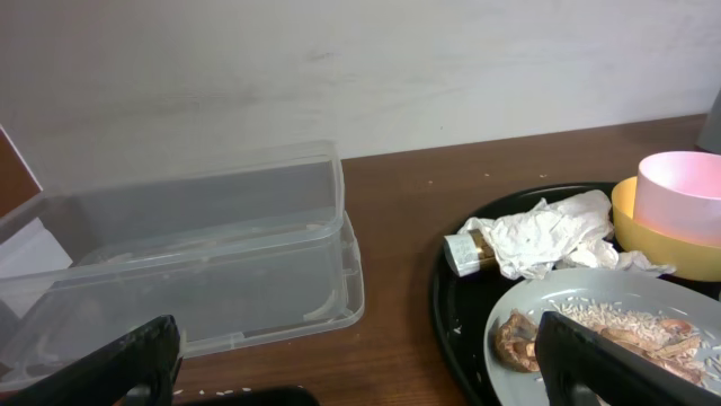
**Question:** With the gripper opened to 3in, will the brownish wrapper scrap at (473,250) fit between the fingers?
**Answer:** yes

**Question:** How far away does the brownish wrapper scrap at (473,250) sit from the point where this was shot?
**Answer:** 32.9cm or so.

